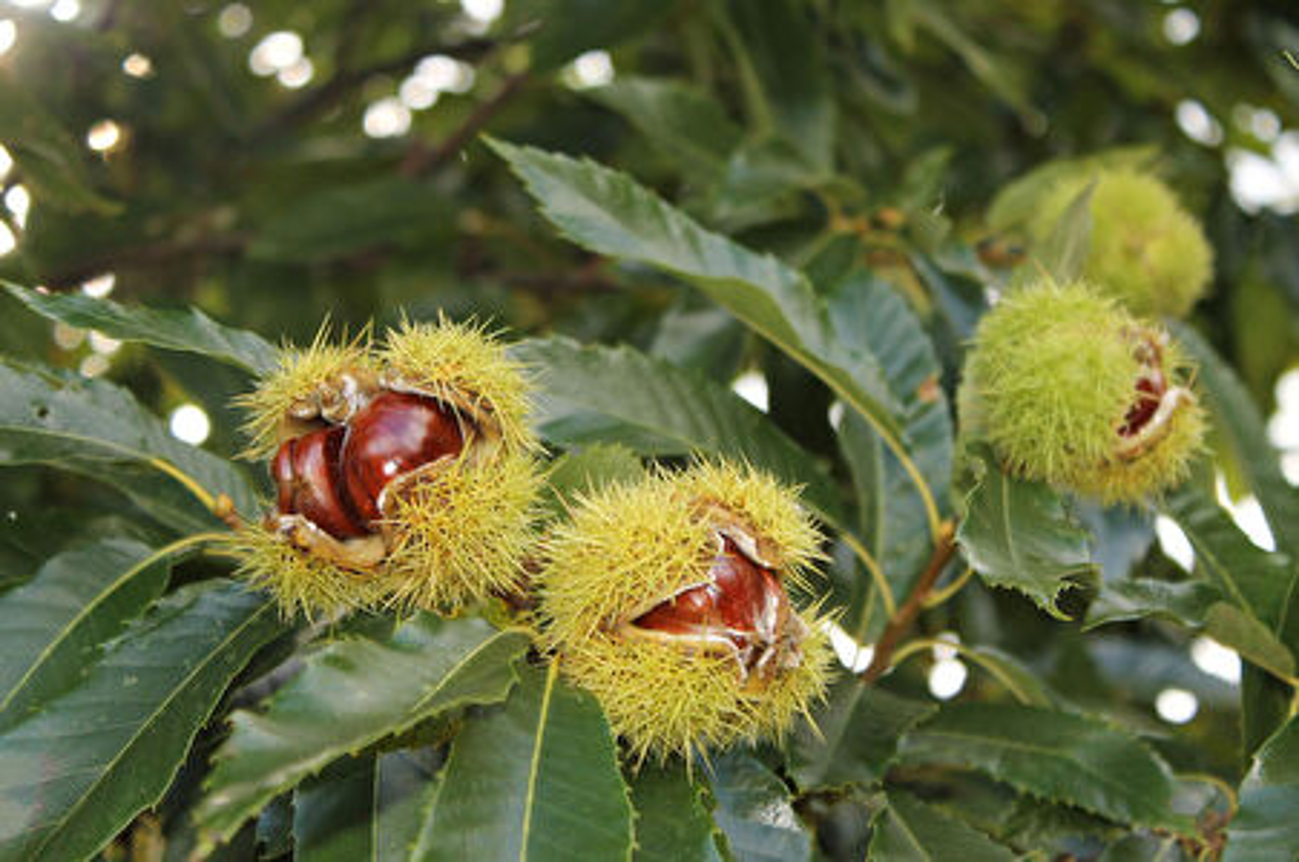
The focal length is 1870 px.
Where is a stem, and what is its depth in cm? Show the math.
Location: (912, 604)
Edge pixels: (866, 682), (955, 527)
Size in pixels = sqrt((955 - 866)**2 + (682 - 527)**2) = 179 px
Physical size ~ 5.0 cm
Distance from the camera = focal length * physical size / size in pixels = 1870 * 5.0 / 179 = 52.2 cm
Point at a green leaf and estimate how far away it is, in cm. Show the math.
Location: (705, 268)
Edge pixels: (492, 142), (895, 403)
Size in pixels = sqrt((895 - 492)**2 + (403 - 142)**2) = 480 px
Physical size ~ 12.9 cm
Distance from the camera = focal length * physical size / size in pixels = 1870 * 12.9 / 480 = 50.3 cm
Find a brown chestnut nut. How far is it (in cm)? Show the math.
Location: (722, 604)
Edge pixels: (633, 624), (783, 590)
Size in pixels = sqrt((783 - 633)**2 + (624 - 590)**2) = 154 px
Physical size ~ 3.4 cm
Distance from the camera = focal length * physical size / size in pixels = 1870 * 3.4 / 154 = 41.3 cm
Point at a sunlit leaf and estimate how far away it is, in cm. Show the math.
Location: (354, 708)
Edge pixels: (196, 814), (521, 633)
Size in pixels = sqrt((521 - 196)**2 + (814 - 633)**2) = 372 px
Physical size ~ 7.5 cm
Distance from the camera = focal length * physical size / size in pixels = 1870 * 7.5 / 372 = 37.7 cm
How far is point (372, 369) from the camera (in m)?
0.438
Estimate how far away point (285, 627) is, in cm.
44.9
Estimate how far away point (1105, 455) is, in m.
0.486
